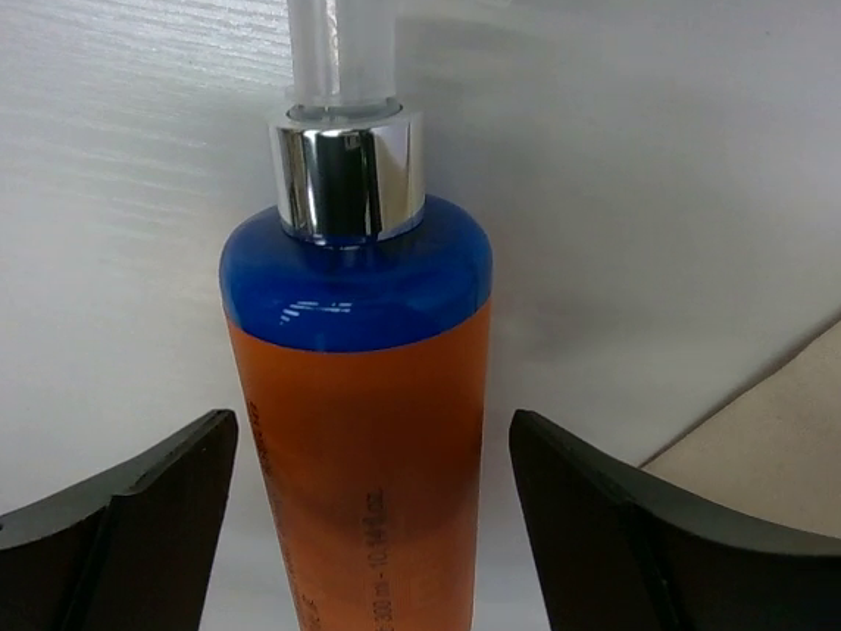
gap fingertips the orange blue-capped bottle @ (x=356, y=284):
6.2 cm
